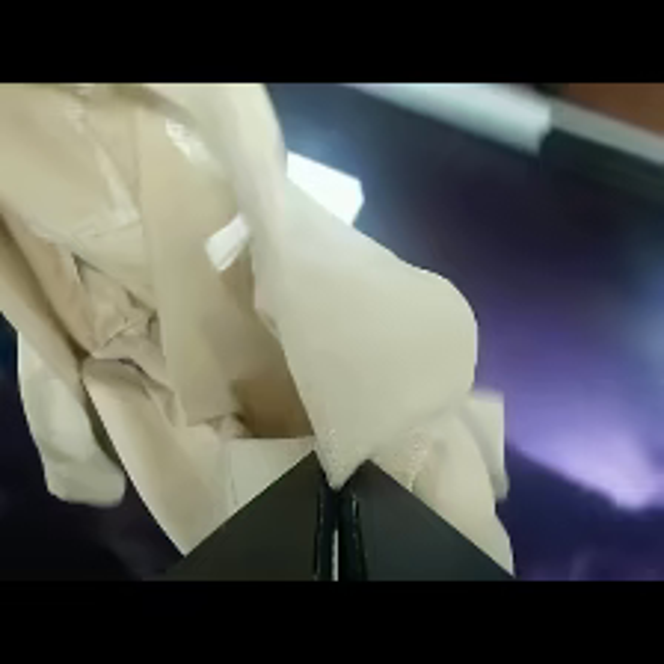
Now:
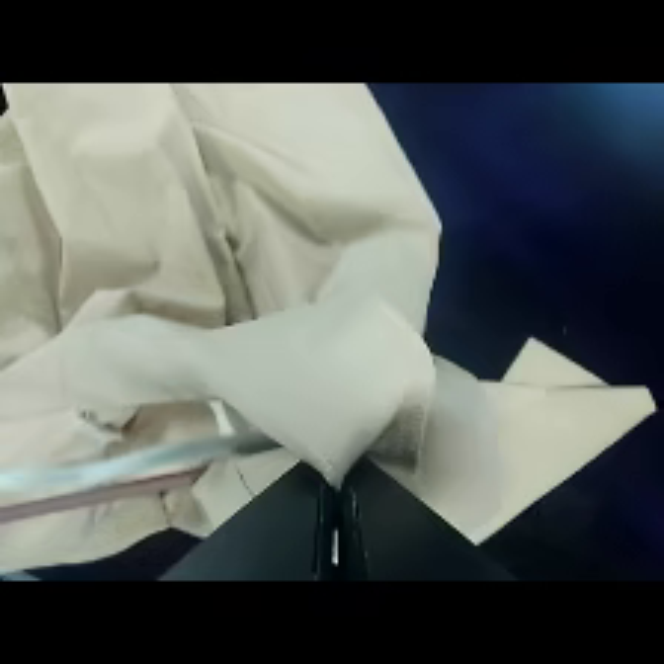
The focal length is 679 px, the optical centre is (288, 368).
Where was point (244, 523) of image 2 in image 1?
on the gripper
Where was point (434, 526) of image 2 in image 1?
on the gripper
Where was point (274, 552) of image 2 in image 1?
on the gripper
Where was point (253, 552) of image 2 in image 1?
on the gripper
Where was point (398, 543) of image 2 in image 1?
on the gripper
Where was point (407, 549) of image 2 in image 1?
on the gripper
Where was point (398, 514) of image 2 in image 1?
on the gripper
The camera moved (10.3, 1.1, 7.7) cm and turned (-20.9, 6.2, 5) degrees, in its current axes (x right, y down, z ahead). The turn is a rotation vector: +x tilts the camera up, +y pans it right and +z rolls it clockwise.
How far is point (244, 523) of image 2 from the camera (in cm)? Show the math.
In image 1: it moves with the camera, so can't triangulate
Estimated depth: about 12.5 cm
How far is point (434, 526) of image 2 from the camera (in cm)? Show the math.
In image 1: it moves with the camera, so can't triangulate
Estimated depth: about 12.4 cm
